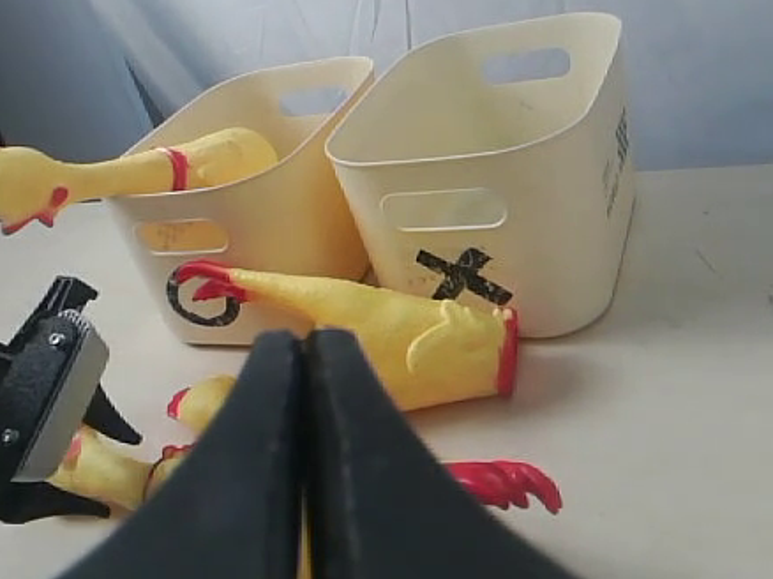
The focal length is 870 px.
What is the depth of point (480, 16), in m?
0.866
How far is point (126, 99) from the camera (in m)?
1.337
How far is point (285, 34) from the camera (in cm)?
100.1
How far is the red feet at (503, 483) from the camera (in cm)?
37.8
